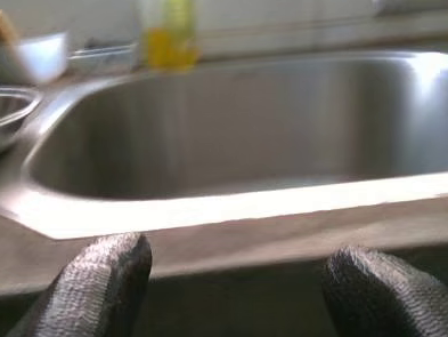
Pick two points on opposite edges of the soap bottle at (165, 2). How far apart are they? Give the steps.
Real size ≈ 7.1 cm
Endpoints: (139, 5), (192, 1)
Apparent size = √((192 - 139)² + (5 - 1)²) = 53 px
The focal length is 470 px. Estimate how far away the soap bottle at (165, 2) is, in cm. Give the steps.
Depth = focal length · real size / apparent size = 470 · 7.1 / 53 = 63.0 cm
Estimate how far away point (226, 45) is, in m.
0.694
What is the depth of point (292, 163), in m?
0.692
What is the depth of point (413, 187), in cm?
20.7
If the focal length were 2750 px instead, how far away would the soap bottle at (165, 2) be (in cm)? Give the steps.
Depth = focal length · real size / apparent size = 2750 · 7.1 / 53 = 368.4 cm
